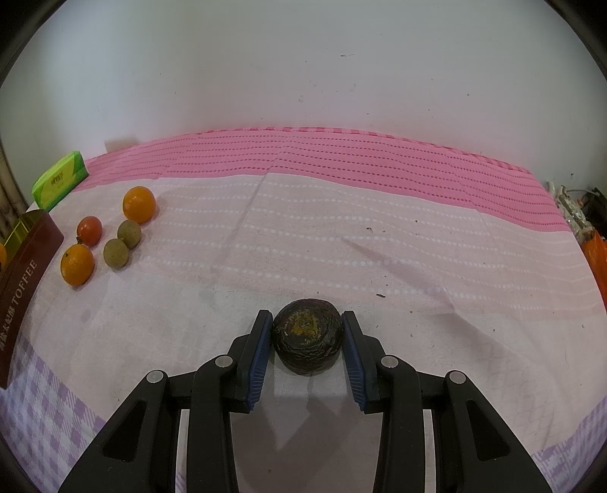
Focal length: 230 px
Query: What's the camera's distance to the brown-green fruit at (116, 253)? No need to be exact. Tell me briefly.
Result: About 14cm from the camera.
Query: Between the dark avocado at (307, 336) and point (206, 142), what's closest to the camera? Answer in a sentence.
Result: The nearer one is the dark avocado at (307, 336).
Query: Please give distance of the dark avocado at (307, 336) from the brown-green fruit at (116, 253). No need to be exact. Tell me briefly.
Result: Just about 16cm.
Query: Who's farther from the camera here, point (283, 197) or point (280, 99)? Answer in a sentence.
Result: That would be point (280, 99).
Query: Distance of point (195, 106) from the lens? No need to be exact. Tell me briefly.
Result: Estimated at 30cm.
Query: How far is point (206, 142) from point (365, 305)? No need to be exact. Answer in a sentence.
Result: My estimate is 31cm.
